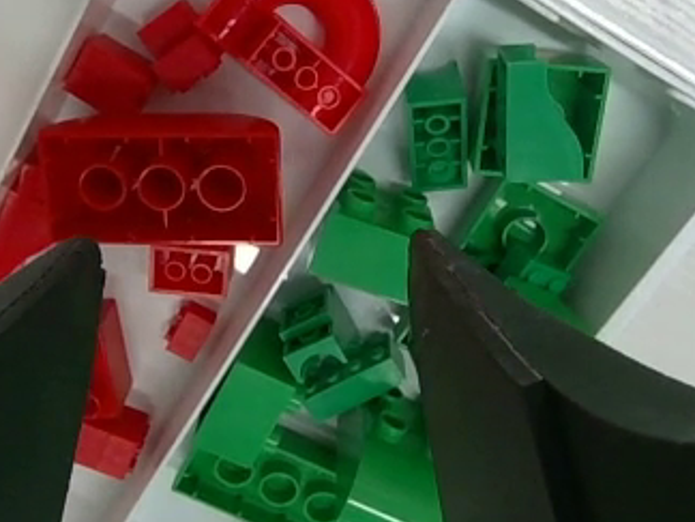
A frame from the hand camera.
Question: To line the green block located at [290, 495] up vertically with the red plastic flower-printed brick located at [134, 177] in the picture, must the green block located at [290, 495] slide to the right?
Answer: no

Question: Nudging the red plastic flower-printed brick located at [134, 177] so it sits further from the image's vertical centre line means moving it which way, right or left?
Answer: left

